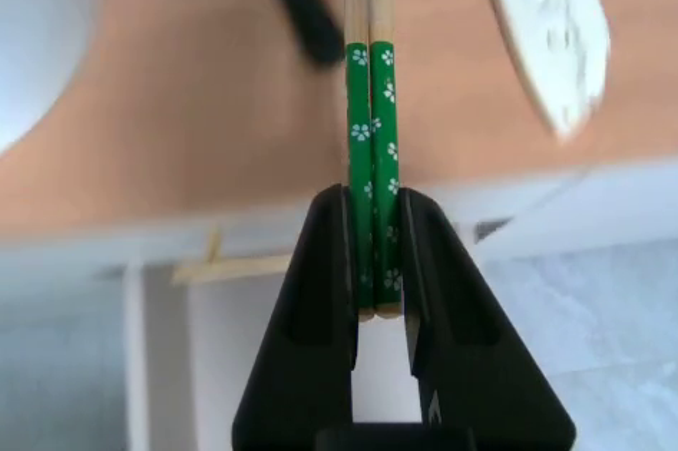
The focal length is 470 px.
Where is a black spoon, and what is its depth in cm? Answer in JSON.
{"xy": [298, 16], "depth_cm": 20.7}
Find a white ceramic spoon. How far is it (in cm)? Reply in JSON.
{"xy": [545, 30], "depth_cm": 20.5}
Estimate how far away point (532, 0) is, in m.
0.207
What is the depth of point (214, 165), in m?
0.197
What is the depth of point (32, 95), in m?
0.204
